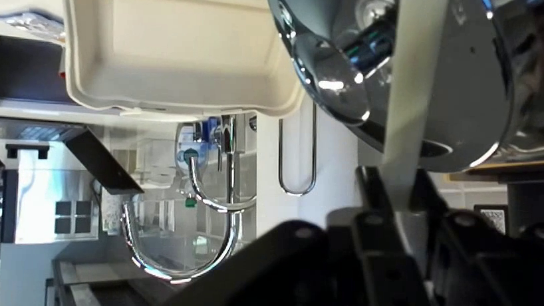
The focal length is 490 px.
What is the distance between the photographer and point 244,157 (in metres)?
1.081

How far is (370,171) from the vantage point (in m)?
0.159

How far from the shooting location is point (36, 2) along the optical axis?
1.780 feet

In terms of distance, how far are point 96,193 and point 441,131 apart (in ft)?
10.661

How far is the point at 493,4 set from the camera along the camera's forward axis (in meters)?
0.142

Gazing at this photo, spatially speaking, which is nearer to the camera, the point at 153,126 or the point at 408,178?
the point at 408,178

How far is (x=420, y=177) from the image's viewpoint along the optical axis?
0.154m

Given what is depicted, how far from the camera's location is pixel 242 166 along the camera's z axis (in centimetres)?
109.1

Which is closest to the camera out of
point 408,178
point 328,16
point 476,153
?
point 408,178

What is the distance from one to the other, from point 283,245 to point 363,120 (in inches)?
4.55

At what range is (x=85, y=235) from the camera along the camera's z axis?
3.147 meters

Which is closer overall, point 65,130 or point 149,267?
point 149,267

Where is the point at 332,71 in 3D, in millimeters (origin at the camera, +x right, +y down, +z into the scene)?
(27, -36, 213)

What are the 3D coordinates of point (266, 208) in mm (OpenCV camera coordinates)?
(-7, 72, 630)

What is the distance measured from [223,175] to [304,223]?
1042 mm

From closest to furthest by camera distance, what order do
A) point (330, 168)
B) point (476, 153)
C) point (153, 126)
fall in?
point (476, 153) < point (330, 168) < point (153, 126)

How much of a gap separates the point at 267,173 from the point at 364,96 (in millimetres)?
423

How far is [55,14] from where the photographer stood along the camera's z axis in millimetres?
570

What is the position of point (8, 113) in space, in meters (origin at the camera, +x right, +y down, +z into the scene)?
(-0.620, -0.094, 1.196)

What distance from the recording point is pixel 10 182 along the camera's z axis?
9.929 feet

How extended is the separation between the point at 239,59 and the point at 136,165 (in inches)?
53.43

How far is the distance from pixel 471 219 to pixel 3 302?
3.417 metres
